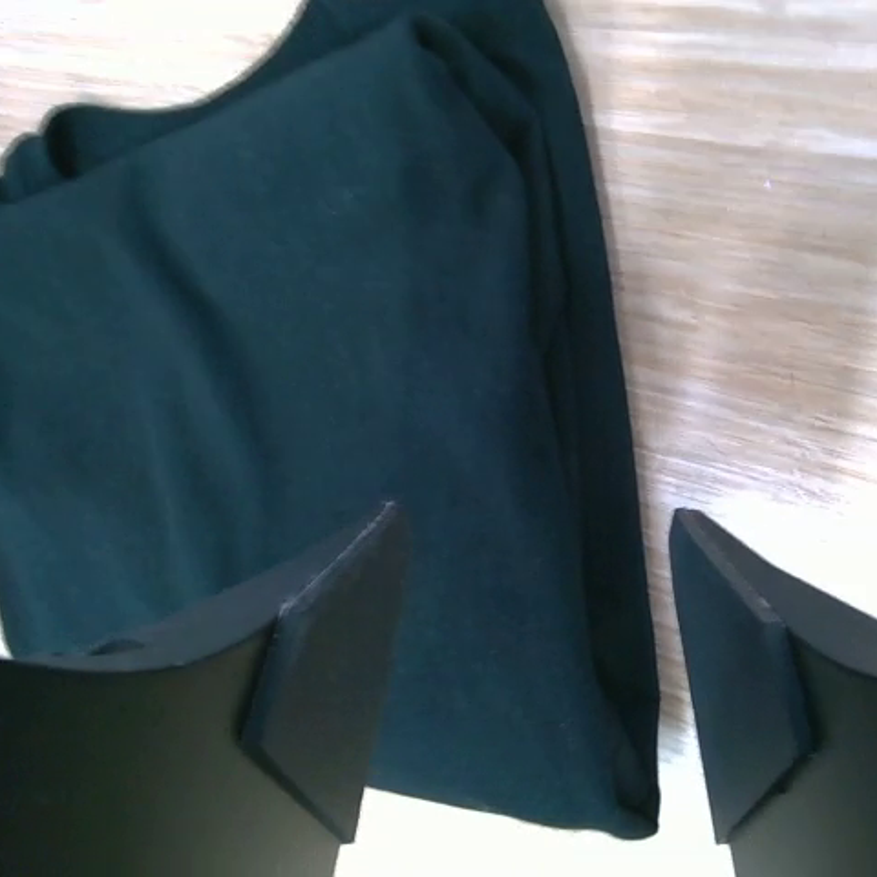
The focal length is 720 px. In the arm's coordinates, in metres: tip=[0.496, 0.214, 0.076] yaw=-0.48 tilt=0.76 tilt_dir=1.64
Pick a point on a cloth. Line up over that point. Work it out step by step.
Cloth: at (291, 302)
Going straight down, the gripper lands at: (615, 466)
Error right in the image ≈ -0.101 m
Error up in the image ≈ 0.040 m
Image right, in the arm's axes = (cos(yaw), sin(yaw)) = (cos(-0.48), sin(-0.48)) = (0.887, -0.462)
Image up, in the arm's axes = (-sin(yaw), cos(yaw)) = (0.462, 0.887)
Move = error right × image right + error up × image up = -0.101 × (0.887, -0.462) + 0.040 × (0.462, 0.887) = (-0.071, 0.082) m
Target = tip + move = (0.496, 0.214) + (-0.071, 0.082) = (0.425, 0.296) m
Length of the move = √((-0.071)² + 0.082²) = 0.108 m
Lined up before moving (within 0.02 m)? 0.108 ≥ 0.02, so no
